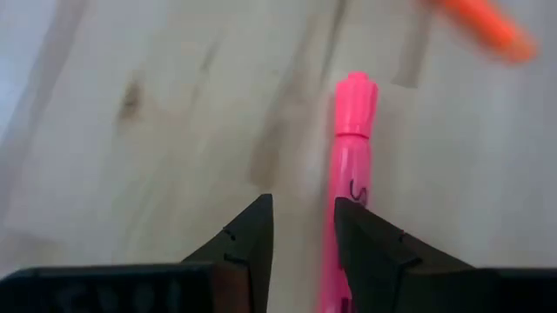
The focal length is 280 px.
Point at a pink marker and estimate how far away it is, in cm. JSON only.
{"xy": [357, 88], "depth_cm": 12.3}
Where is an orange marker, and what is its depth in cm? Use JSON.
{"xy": [479, 13], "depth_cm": 13.4}
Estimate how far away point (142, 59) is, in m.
0.133
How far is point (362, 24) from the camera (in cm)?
14.0
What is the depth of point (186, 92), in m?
0.133
